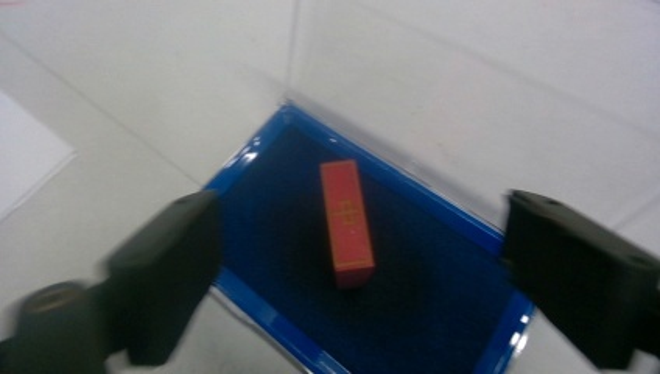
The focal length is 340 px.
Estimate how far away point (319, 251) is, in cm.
13.3
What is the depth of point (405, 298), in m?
0.12
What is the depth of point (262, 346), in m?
0.13
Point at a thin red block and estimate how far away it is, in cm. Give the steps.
Position in the image: (354, 264)
Opposite edges: (329, 226), (366, 221)
Size in the image = sqrt((366 - 329)^2 + (226 - 221)^2) = 37 px
Actual size: about 1.0 cm
Distance from the camera = focal length * actual size / size in the image = 340 * 1.0 / 37 = 9.2 cm
